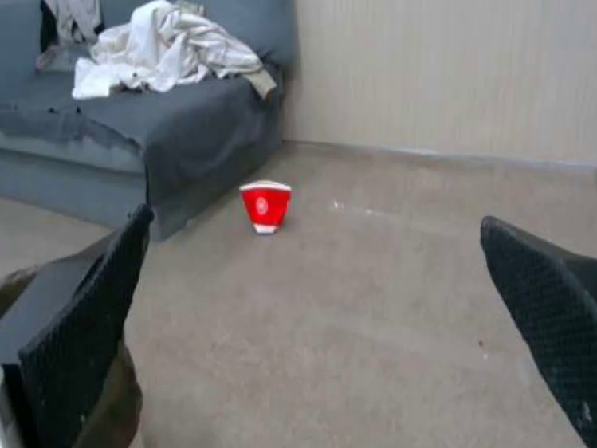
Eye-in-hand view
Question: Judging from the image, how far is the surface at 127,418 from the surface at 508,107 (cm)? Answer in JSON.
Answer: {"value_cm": 133}

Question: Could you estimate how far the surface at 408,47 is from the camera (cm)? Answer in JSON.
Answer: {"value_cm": 140}

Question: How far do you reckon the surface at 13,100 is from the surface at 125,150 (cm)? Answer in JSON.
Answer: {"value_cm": 69}

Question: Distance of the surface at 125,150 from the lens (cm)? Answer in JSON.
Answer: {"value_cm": 104}

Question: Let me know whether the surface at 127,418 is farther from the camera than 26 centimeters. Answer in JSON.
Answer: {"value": true}

